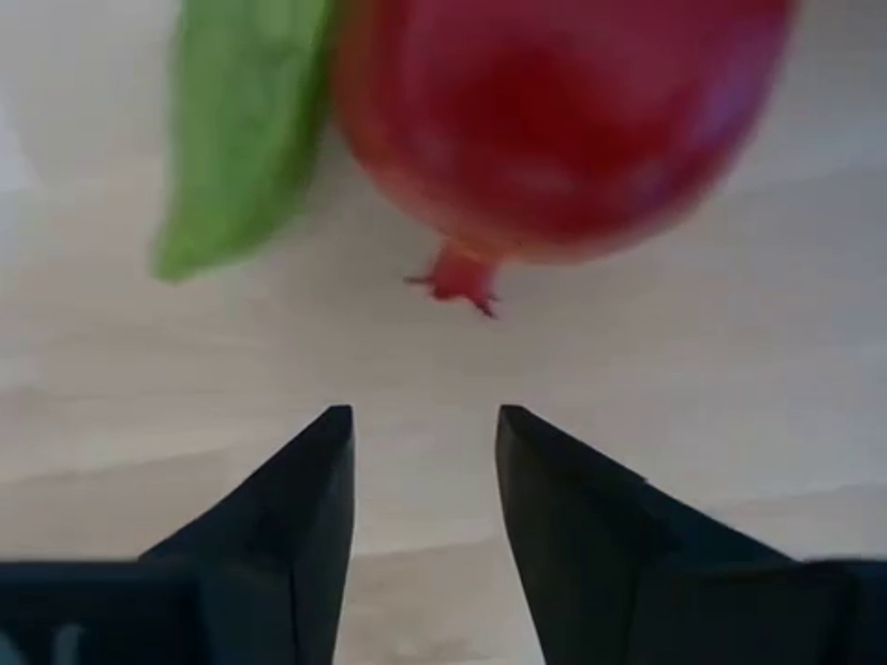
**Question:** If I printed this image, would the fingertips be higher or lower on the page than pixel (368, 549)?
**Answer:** higher

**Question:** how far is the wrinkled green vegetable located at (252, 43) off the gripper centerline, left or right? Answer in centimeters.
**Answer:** 3.6 to the left

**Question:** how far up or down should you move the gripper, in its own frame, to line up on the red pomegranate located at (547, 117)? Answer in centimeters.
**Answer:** 5.4 up

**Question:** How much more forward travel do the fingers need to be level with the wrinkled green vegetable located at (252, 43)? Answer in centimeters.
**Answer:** 4.5

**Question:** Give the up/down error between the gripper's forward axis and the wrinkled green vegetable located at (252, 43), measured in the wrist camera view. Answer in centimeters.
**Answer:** 6.8 up

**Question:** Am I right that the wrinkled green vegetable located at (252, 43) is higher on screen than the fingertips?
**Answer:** yes

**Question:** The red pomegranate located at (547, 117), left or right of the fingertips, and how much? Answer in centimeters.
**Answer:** 1.7 to the right

